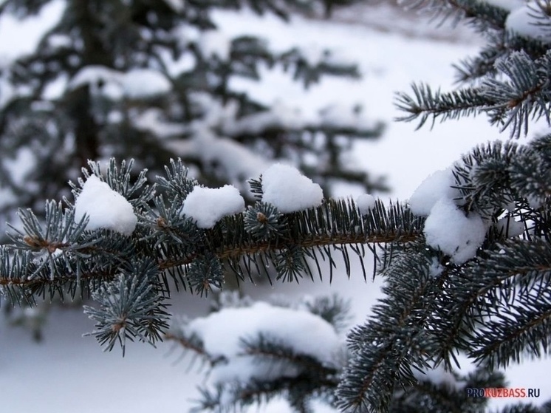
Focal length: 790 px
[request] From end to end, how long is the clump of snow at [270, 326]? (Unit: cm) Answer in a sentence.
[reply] The longest visible dimension of the clump of snow at [270, 326] is 15.0 centimeters.
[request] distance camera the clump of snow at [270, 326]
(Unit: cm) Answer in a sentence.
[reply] Along the camera's viewing axis, the clump of snow at [270, 326] is 78.9 centimeters out.
